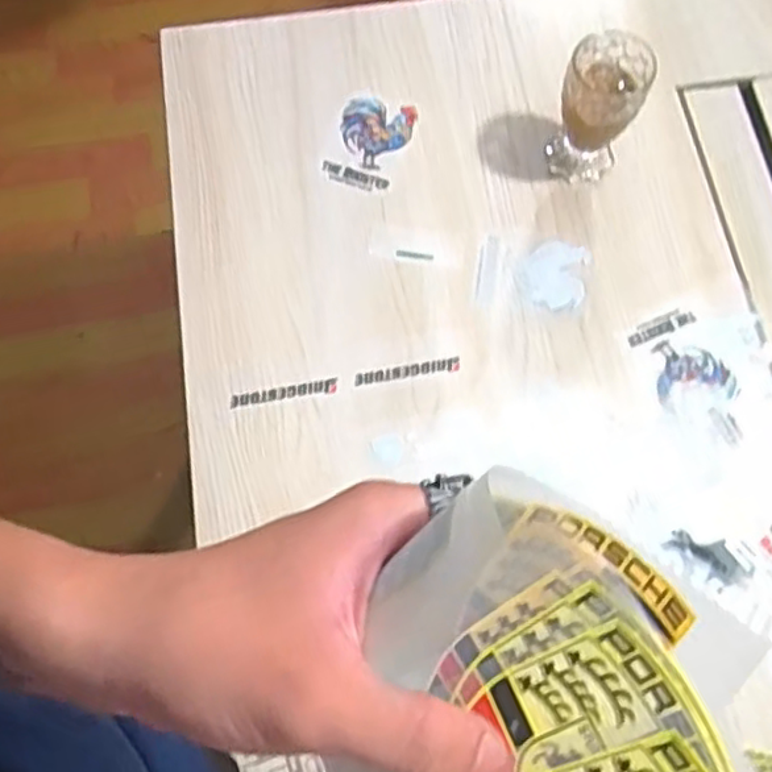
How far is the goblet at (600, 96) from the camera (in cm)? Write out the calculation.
Edge pixels: (627, 31), (567, 181)
Physical span ~ 15.1 cm
Span in the image = sqrt((627 - 567)**2 + (181 - 31)**2) = 162 px
Focal length ~ 780 px
Distance = focal length * physical span / span in the image = 780 * 15.1 / 162 = 72.7 cm
